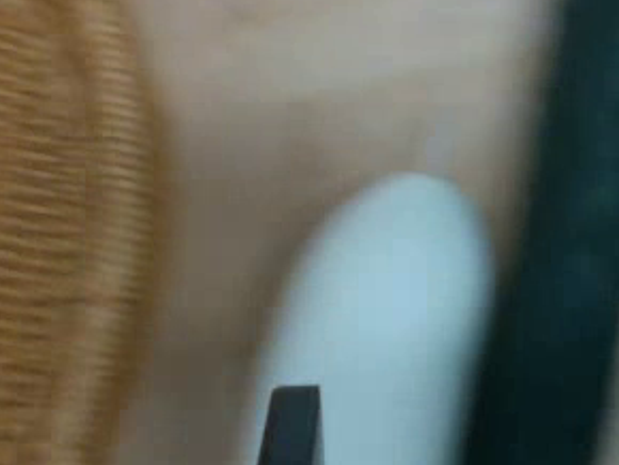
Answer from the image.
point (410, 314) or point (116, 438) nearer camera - point (410, 314)
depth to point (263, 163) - 386 mm
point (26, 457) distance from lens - 387 mm
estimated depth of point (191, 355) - 385 mm
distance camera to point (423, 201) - 336 mm
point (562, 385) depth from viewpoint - 323 mm
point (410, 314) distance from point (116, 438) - 110 mm
